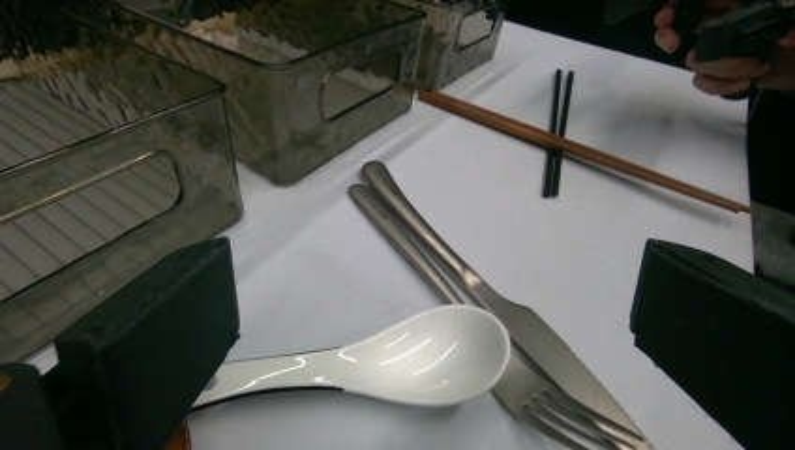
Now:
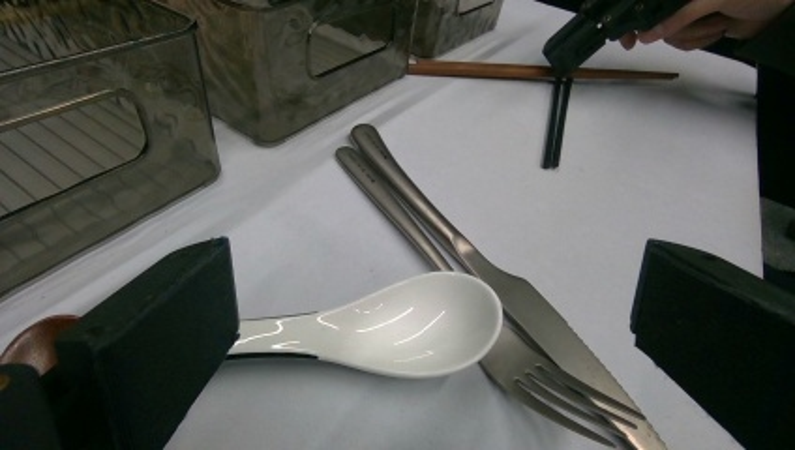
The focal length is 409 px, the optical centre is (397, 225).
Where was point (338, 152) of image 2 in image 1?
[351, 190]
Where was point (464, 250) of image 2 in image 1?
[472, 282]
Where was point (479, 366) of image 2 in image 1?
[491, 393]
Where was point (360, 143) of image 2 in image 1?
[371, 180]
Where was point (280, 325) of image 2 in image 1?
[303, 359]
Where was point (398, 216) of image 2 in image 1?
[410, 251]
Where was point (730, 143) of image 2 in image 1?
[721, 165]
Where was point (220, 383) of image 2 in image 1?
[255, 415]
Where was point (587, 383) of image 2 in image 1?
[591, 407]
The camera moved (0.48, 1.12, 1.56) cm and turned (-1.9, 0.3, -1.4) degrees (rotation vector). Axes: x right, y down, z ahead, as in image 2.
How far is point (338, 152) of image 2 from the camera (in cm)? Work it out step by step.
In image 1: (351, 190)
Lens distortion: small
Without the rotation = (351, 190) rotated by (1.9, -0.3, 1.4) degrees = (350, 175)
Parallax in y = 175 - 152 = 23 px
Pixels from centre = 175 - 225 = -50 px
Depth = (focal length · move down - pixels from centre · move ahead) / parallax = (409 · 1.12 - (-50) · 1.56) / 23 = (458.08 - (-78)) / 23 = 536.08 / 23 = 23.3 cm
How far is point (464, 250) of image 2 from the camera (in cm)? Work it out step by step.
In image 1: (472, 282)
Lens distortion: small
Without the rotation = (472, 282) rotated by (1.9, -0.3, 1.4) degrees = (468, 270)
Parallax in y = 270 - 250 = 20 px
Pixels from centre = 270 - 225 = 45 px
Depth = (focal length · move down - pixels from centre · move ahead) / parallax = (409 · 1.12 - 45 · 1.56) / 20 = (458.08 - 70.2) / 20 = 387.88 / 20 = 19.4 cm
